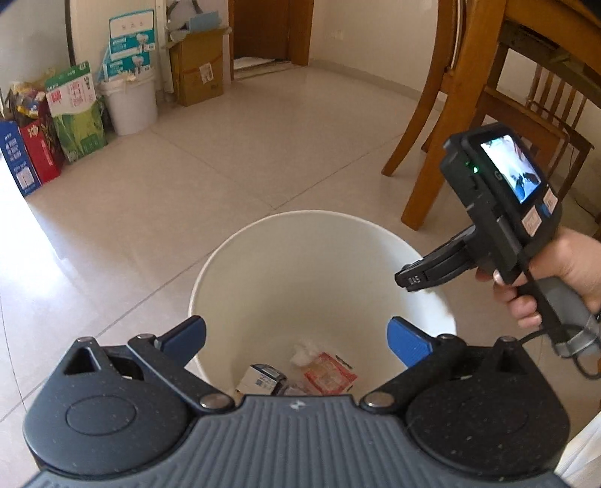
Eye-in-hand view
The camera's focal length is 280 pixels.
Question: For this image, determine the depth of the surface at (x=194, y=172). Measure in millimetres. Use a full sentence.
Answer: The range from the camera to the surface at (x=194, y=172) is 853 millimetres.

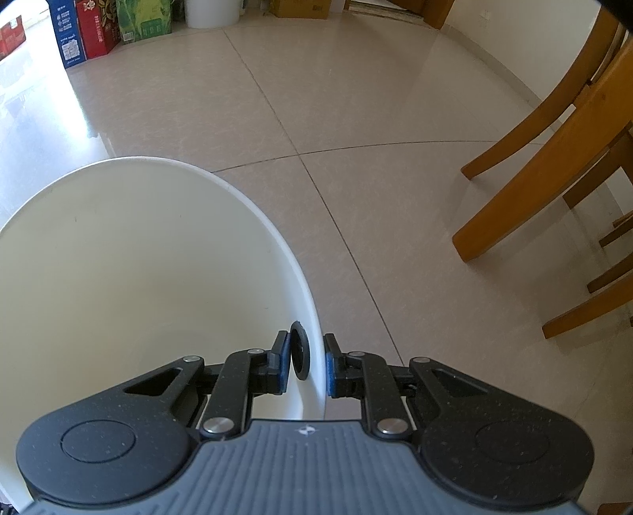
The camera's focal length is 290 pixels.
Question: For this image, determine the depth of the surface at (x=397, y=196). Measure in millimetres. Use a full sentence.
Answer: The range from the camera to the surface at (x=397, y=196) is 525 millimetres.

